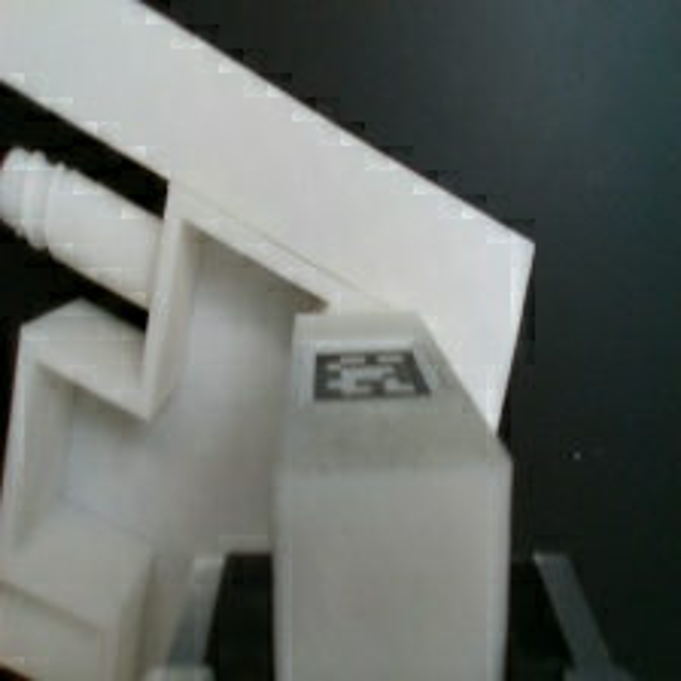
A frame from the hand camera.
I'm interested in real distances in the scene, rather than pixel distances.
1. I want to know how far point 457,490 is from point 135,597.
Close to 4.7 inches.
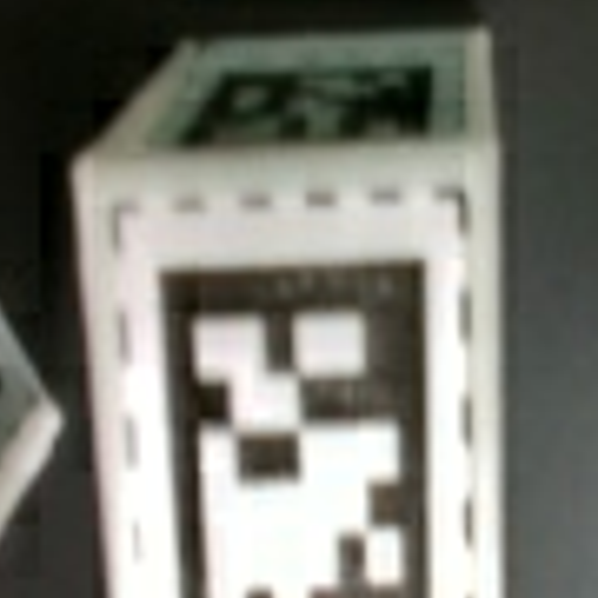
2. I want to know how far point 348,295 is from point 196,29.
Close to 1.4 inches.
